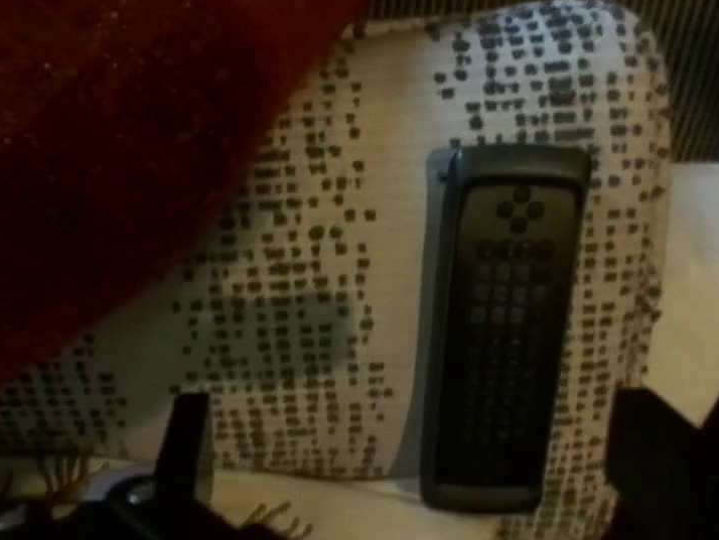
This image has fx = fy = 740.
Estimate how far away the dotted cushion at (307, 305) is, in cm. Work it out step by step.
Actual size ≈ 20.7 cm
Opposite edges: (277, 471), (358, 26)
Size in the image = √((358 - 277)² + (471 - 26)²) = 452 px
Depth = focal length × actual size / size in the image = 740 × 20.7 / 452 = 33.9 cm
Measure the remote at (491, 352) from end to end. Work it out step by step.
Actual size ≈ 15.9 cm
Opposite edges: (467, 511), (523, 145)
Size in the image = √((523 - 467)² + (511 - 145)²) = 370 px
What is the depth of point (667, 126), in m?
0.309
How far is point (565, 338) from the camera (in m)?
0.309
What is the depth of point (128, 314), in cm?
32.1
